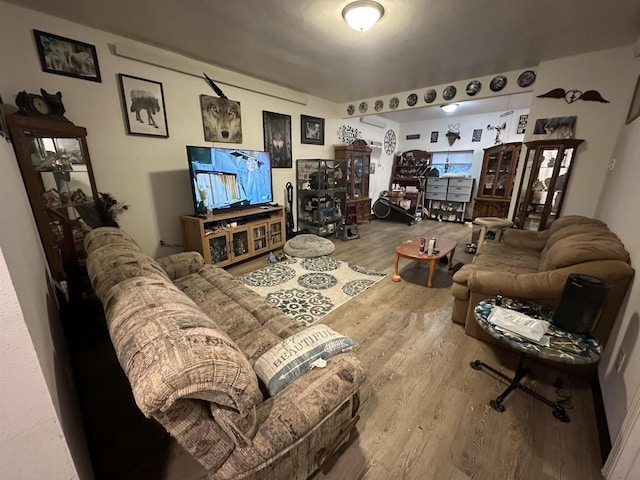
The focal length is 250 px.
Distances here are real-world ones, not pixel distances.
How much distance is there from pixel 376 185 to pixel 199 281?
5804 millimetres

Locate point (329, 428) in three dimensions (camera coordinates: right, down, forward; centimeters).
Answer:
(4, 79, 106)

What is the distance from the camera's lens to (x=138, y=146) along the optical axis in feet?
9.41

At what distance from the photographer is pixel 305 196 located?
4.88m

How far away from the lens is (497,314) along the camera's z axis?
4.94ft

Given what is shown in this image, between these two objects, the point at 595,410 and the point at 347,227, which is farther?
the point at 347,227

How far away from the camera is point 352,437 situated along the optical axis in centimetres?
133

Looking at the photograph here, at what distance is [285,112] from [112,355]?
12.9ft

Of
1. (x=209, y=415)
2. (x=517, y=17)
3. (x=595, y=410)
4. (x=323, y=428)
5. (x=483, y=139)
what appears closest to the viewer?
(x=209, y=415)

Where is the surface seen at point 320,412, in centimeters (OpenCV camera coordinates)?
(0, 61, 90)

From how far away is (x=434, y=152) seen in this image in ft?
22.3

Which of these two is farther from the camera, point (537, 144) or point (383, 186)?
point (383, 186)

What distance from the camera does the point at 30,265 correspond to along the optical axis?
123 cm

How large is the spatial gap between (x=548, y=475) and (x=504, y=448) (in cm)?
17

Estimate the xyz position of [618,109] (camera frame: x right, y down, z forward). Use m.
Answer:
(3.17, -1.39, 2.70)

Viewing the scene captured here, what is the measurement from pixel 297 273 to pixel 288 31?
2.52 metres

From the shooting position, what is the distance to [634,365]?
4.02 ft

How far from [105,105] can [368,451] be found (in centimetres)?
368

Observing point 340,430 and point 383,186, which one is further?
point 383,186

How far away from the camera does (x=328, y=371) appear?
101cm

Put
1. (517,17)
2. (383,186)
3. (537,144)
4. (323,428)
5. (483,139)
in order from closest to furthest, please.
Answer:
(323,428) < (517,17) < (537,144) < (483,139) < (383,186)

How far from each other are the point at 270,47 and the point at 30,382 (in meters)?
3.22

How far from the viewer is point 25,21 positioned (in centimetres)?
212
